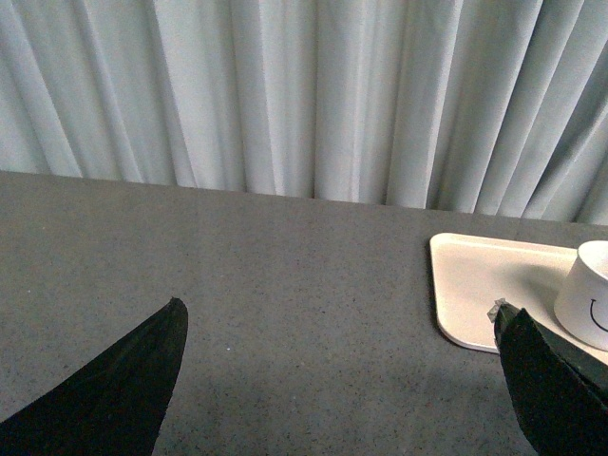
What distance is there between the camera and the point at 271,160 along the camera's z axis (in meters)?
0.688

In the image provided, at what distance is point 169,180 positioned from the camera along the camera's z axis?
30.44 inches

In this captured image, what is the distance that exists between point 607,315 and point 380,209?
38.3 centimetres

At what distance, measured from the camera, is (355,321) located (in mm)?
432

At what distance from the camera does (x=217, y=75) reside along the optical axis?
642 millimetres

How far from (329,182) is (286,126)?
0.417ft

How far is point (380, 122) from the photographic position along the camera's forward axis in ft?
2.141

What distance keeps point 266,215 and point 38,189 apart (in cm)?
46.4

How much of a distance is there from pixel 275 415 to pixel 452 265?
33.1 centimetres

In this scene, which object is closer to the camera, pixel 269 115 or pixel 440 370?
pixel 440 370

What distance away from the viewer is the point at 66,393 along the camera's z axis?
6.6 cm

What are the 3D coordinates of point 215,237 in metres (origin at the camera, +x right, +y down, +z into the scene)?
(-0.137, 0.007, 0.589)

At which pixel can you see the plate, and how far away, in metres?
(475,286), 0.494 metres

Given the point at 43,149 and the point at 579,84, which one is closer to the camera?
the point at 579,84

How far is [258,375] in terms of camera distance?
0.364 metres

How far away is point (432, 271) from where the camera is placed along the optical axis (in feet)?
1.705

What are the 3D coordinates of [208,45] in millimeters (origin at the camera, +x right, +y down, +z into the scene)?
(-154, -306, 611)

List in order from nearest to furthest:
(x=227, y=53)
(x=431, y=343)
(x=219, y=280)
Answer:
(x=431, y=343)
(x=219, y=280)
(x=227, y=53)
